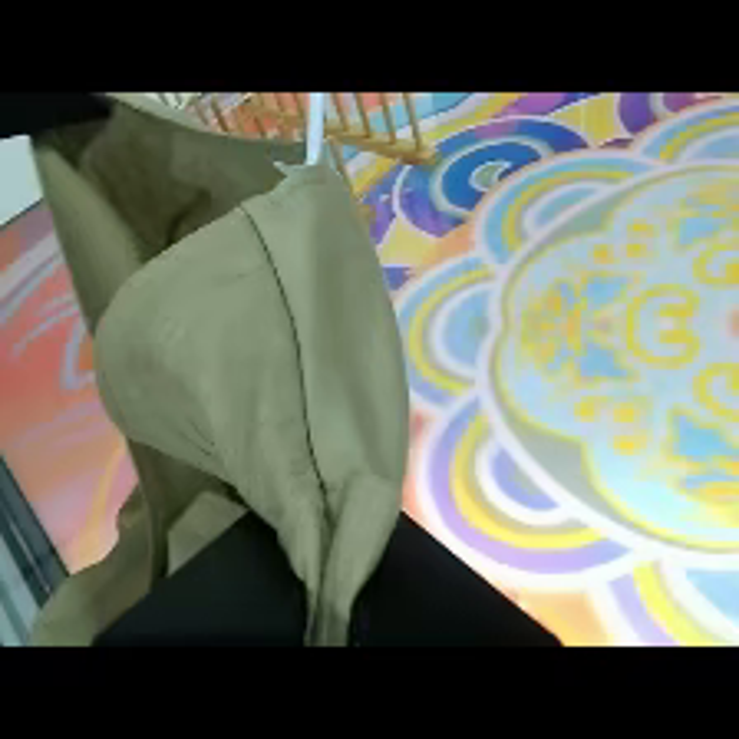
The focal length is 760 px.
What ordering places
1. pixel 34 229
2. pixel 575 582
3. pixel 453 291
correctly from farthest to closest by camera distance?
pixel 34 229 → pixel 453 291 → pixel 575 582

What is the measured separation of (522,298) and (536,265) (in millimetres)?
45

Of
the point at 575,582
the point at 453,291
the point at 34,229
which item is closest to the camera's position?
the point at 575,582

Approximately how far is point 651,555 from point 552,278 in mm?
279

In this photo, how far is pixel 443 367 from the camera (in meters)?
0.630

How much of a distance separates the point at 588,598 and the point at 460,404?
0.188 metres

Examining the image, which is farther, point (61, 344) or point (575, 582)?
point (61, 344)

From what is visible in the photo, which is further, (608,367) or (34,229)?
(34,229)

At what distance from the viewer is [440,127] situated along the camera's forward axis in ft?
2.890

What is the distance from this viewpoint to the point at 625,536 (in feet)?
1.588

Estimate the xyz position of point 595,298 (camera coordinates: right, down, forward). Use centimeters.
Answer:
(22.8, -9.2, 62.8)

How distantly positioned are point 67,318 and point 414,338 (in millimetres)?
417

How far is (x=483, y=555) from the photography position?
0.505 meters

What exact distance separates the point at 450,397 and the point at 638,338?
15.1cm

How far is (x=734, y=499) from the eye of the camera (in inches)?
18.85

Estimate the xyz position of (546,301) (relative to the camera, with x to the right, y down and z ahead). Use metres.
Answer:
(0.191, -0.091, 0.643)

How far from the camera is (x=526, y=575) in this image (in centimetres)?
48.6

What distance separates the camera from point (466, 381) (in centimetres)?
61.2

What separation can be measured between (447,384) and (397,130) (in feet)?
1.407

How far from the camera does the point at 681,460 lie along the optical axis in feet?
1.663

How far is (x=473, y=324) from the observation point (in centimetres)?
65.1

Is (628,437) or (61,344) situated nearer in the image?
(628,437)

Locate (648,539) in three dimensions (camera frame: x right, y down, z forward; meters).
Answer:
(0.206, 0.082, 0.478)
